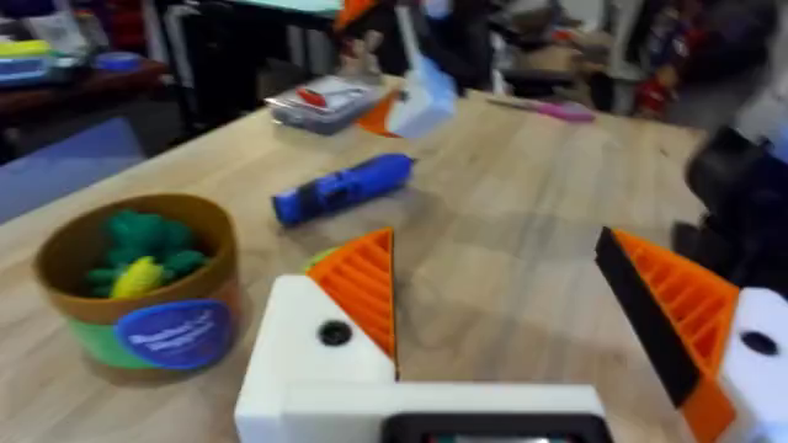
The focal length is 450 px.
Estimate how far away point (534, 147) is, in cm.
73.9
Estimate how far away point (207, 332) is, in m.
0.335
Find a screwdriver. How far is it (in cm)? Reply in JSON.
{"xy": [342, 188], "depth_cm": 54.5}
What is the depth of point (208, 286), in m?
0.316
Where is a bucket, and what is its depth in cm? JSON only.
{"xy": [140, 289], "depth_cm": 30.4}
